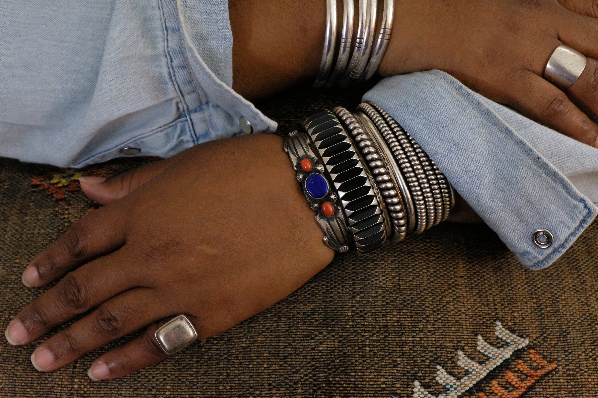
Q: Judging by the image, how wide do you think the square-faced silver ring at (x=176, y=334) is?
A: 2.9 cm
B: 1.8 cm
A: B
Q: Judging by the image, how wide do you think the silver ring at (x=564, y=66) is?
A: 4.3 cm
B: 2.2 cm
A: B
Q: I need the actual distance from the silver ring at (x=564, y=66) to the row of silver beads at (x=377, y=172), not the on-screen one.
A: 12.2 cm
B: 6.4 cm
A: A
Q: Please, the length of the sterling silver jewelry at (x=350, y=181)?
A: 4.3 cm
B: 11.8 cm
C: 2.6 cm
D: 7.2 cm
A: D
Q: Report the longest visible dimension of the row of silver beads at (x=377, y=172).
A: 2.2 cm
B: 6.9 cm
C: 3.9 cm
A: B
